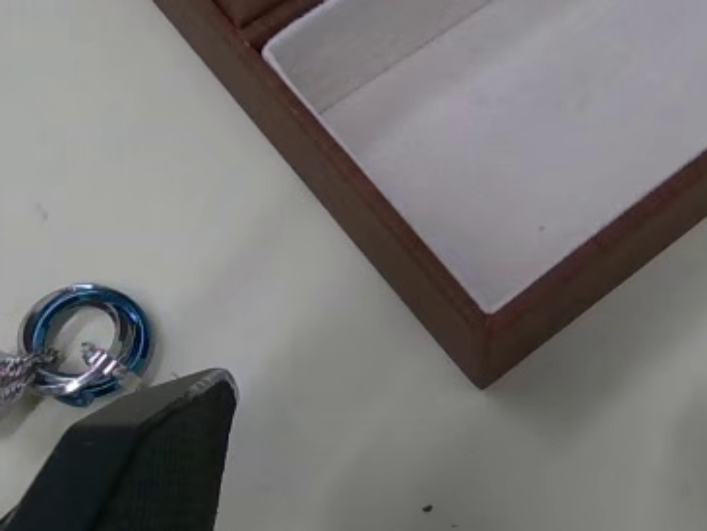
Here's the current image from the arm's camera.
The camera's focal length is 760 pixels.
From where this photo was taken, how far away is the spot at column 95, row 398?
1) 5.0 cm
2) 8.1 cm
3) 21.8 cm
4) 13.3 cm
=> 4
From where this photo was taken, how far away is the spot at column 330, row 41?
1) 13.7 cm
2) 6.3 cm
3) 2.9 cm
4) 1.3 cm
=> 1
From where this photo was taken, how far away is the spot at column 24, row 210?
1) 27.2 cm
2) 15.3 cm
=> 2
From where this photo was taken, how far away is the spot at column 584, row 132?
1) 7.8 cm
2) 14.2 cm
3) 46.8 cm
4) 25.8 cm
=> 2
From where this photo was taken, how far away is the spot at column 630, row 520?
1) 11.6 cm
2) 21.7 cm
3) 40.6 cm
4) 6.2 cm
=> 1
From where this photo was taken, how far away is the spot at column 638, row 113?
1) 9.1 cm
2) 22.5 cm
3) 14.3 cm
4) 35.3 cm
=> 3
